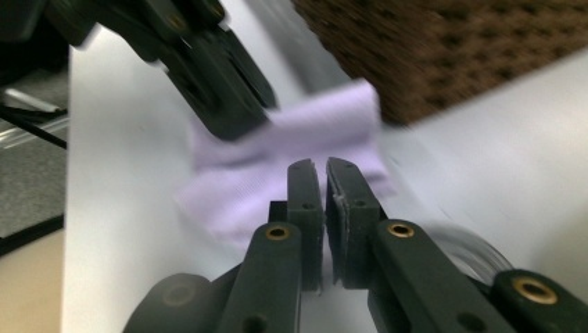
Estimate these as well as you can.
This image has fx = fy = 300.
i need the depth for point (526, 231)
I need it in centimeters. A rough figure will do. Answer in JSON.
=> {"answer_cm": 13}
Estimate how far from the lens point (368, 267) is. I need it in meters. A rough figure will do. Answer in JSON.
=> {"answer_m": 0.07}
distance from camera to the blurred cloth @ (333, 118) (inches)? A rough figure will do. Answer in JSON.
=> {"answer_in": 5}
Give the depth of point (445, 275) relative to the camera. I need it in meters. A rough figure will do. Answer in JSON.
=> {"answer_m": 0.05}
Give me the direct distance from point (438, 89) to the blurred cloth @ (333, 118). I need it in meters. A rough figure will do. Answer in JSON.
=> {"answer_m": 0.06}
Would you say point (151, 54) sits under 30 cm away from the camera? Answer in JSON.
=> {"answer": true}
